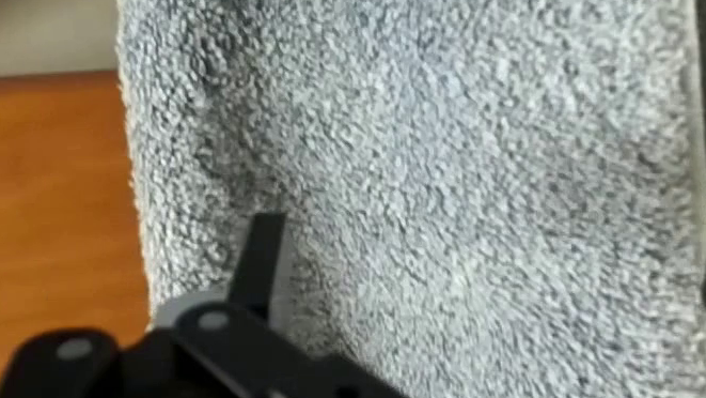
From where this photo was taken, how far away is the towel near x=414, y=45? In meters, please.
0.205
